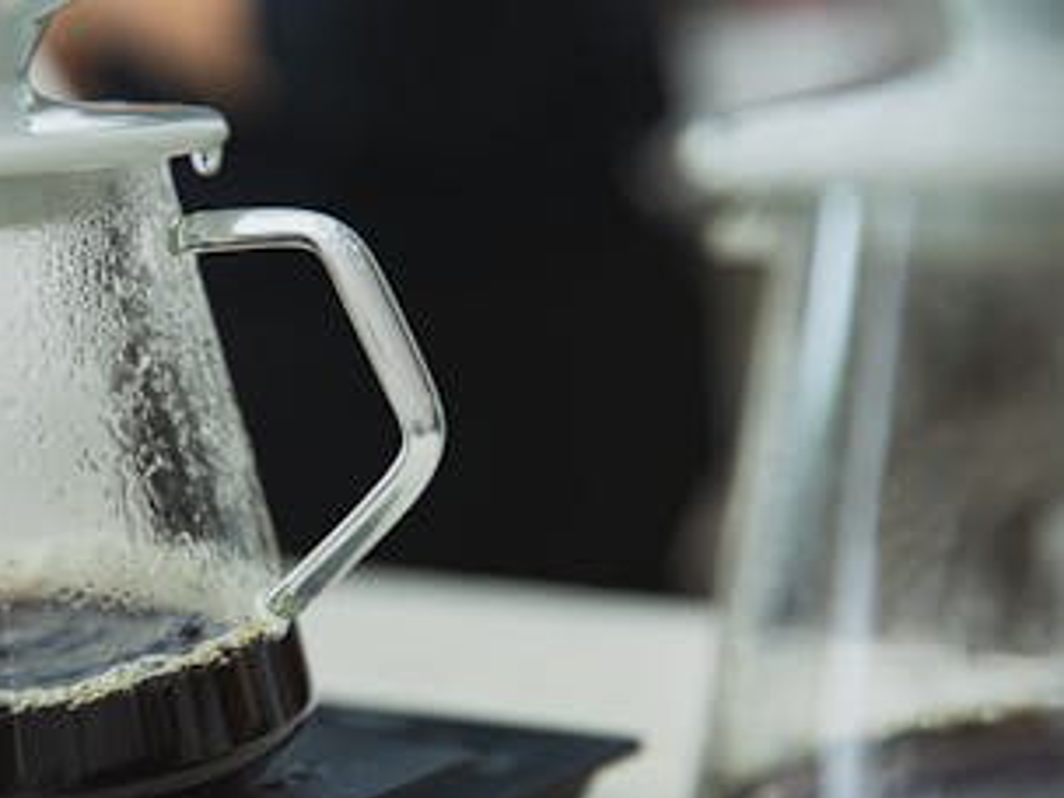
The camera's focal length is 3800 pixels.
Q: what depth is the clear glass handle at <383, 365> at
(in millimeters) Answer in a sentence.
A: The clear glass handle at <383, 365> lies at roughly 611 millimeters from the camera.
